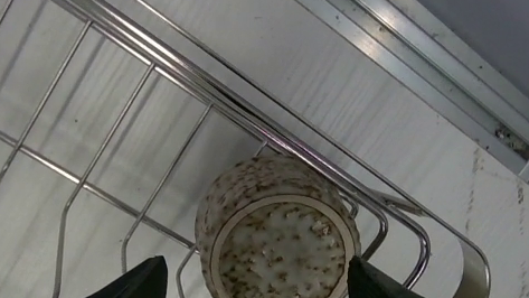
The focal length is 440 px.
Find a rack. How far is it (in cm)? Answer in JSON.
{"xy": [101, 39], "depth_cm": 20.6}
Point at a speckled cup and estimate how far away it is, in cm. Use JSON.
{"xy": [275, 230], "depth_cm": 17.5}
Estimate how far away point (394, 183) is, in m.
0.247
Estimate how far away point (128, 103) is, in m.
0.216
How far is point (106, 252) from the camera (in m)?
0.239
